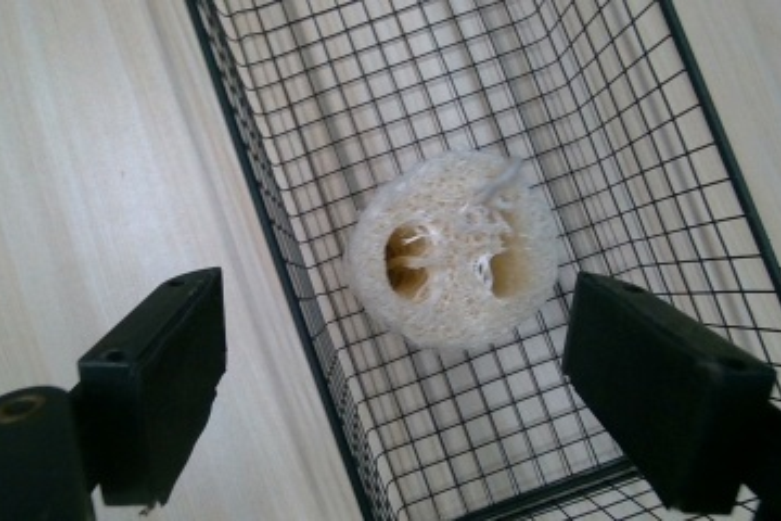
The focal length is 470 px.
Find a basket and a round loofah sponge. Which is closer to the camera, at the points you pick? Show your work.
Basket: pixel (369, 83), depth: about 22.9 cm
Round loofah sponge: pixel (450, 259), depth: about 14.4 cm
Compare the depths: 14.4 < 22.9
Closer: round loofah sponge
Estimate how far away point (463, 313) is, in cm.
14.6
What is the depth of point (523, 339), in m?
0.221
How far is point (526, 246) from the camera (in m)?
0.140
